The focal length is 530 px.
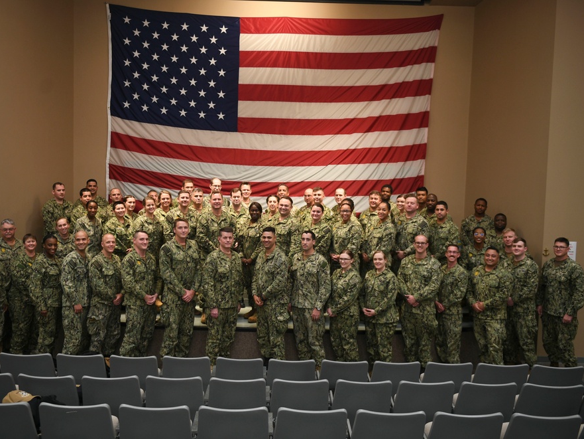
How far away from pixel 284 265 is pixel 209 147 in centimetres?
414

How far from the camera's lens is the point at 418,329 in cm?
646

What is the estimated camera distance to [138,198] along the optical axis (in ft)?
31.5

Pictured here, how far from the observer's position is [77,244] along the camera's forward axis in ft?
20.3

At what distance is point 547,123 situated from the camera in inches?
294

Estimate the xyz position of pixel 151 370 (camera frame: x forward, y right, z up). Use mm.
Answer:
(4598, -1238, -1332)

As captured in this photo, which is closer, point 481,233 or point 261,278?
point 261,278

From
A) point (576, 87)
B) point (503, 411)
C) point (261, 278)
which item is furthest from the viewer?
point (576, 87)

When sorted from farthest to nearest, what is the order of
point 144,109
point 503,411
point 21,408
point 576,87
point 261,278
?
point 144,109
point 576,87
point 261,278
point 503,411
point 21,408

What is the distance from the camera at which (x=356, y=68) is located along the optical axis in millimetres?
9602

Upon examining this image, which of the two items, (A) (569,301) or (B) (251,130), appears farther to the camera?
(B) (251,130)

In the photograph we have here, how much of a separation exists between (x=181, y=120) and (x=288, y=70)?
215 centimetres

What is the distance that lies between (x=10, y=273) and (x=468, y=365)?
5.42 meters

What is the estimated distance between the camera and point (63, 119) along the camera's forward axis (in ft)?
30.4

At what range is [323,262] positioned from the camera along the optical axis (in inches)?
244

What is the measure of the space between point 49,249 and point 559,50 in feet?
23.7

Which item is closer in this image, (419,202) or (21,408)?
(21,408)

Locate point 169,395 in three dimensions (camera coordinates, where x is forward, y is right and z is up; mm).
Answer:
(4013, -942, -1349)

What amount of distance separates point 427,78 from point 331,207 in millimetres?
3012

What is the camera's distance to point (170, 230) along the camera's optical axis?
23.9ft

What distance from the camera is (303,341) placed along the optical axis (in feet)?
21.0

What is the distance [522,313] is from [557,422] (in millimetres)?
3549

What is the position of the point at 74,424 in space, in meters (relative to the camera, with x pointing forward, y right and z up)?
(3.33, -1.39, -1.31)
